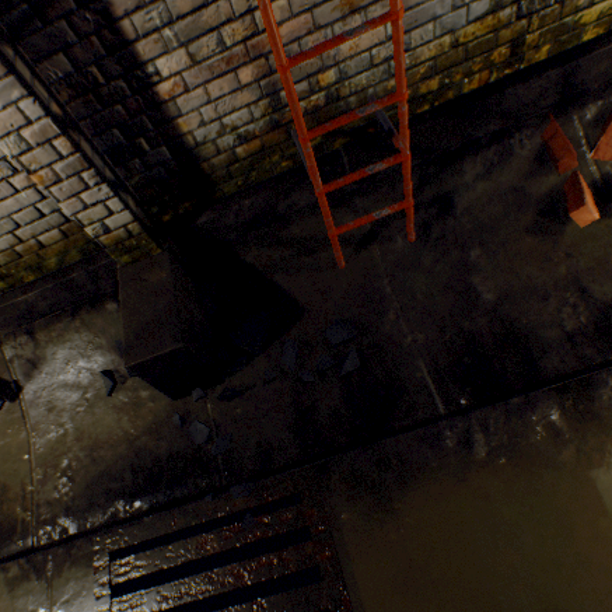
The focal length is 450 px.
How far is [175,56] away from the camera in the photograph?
2042 mm

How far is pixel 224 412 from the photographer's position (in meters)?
2.60

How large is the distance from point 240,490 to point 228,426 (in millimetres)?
370

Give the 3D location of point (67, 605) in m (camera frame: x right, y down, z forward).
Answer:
(-1.39, 1.75, 2.36)

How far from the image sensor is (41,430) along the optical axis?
2.79 m

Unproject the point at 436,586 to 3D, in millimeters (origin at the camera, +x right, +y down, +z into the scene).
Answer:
(612, 1334, 2040)

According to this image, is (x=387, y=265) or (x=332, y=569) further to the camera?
(x=387, y=265)

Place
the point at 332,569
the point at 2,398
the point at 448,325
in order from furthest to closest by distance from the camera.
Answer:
the point at 2,398, the point at 448,325, the point at 332,569

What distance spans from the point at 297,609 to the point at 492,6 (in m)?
3.03

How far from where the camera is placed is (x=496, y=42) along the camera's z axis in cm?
246

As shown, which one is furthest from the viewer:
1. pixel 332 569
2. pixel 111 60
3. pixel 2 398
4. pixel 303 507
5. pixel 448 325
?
pixel 2 398

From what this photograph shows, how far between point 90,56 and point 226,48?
58 cm

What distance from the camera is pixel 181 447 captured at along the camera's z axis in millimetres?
2560

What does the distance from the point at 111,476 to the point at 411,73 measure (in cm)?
280

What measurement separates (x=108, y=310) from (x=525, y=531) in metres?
2.64

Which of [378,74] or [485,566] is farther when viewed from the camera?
[378,74]

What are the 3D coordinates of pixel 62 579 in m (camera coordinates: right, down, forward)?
(-1.47, 1.65, 2.45)

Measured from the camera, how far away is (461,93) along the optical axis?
2.63 m

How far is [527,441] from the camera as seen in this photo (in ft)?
7.51

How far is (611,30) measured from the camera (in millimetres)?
2599

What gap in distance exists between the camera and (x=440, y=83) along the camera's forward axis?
2543 mm

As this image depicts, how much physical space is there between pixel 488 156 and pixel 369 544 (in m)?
2.22

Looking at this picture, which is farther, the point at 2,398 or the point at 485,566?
the point at 2,398
